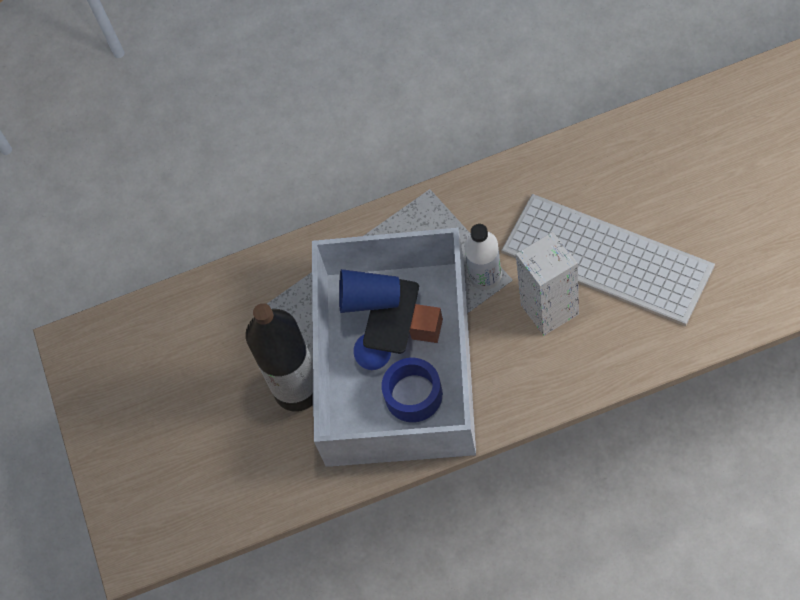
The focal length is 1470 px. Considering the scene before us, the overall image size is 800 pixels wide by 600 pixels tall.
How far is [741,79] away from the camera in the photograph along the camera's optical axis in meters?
2.79

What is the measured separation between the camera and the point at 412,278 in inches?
105.24

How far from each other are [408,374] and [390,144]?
109.2 cm

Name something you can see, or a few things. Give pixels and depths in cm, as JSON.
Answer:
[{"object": "cube", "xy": [426, 323], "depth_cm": 257.6}]

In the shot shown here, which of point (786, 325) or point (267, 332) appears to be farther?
point (786, 325)

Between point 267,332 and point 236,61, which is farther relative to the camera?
point 236,61

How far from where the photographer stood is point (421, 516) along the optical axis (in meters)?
3.12

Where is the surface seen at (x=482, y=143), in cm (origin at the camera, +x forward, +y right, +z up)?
(351.7, 19.8, 37.5)

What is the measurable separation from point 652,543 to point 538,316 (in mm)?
733

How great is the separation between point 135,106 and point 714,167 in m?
1.60

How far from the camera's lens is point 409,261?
266.1 cm

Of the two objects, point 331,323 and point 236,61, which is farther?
point 236,61

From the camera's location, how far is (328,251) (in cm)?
261.6

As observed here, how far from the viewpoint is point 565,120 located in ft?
11.54

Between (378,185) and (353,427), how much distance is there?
1065 millimetres

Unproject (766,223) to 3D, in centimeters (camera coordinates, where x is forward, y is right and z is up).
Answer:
(264.3, 65.9, 13.8)

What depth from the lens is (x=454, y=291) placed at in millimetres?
2651

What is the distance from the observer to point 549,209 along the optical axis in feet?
8.82
